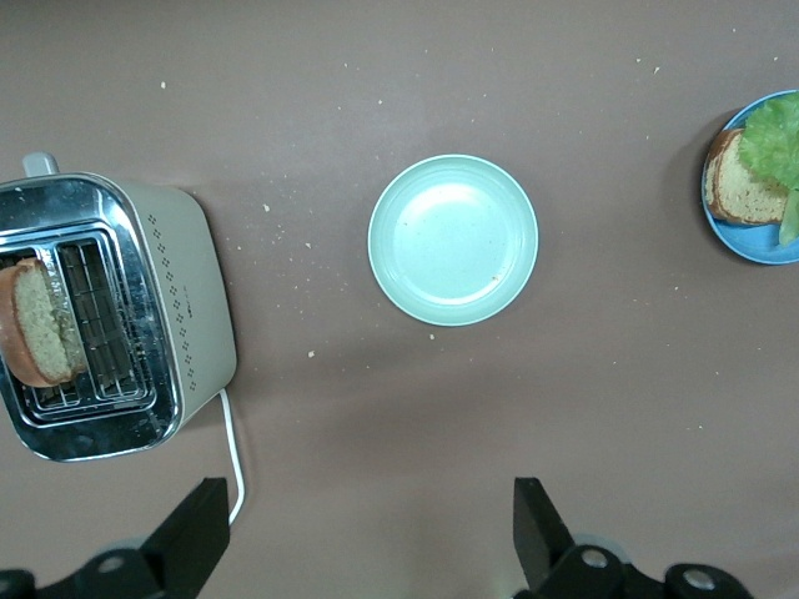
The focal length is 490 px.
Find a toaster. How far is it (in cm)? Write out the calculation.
Position in the image: (126, 252)
Edges: (117, 181), (117, 454)
Size in pixels = 454 - 181 = 273 px
Physical size ≈ 24.0 cm
Distance = focal length × physical size / size in pixels = 490 × 24.0 / 273 = 43.1 cm
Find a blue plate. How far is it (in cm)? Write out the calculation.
Position in the image: (453, 227)
Edges: (453, 155), (453, 325)
Size in pixels = 325 - 155 = 170 px
Physical size ≈ 20.0 cm
Distance = focal length × physical size / size in pixels = 490 × 20.0 / 170 = 57.6 cm
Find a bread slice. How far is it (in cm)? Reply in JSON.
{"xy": [40, 346], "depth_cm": 38.5}
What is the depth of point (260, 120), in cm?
56.1
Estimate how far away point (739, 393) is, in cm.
63.0
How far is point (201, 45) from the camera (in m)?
0.547
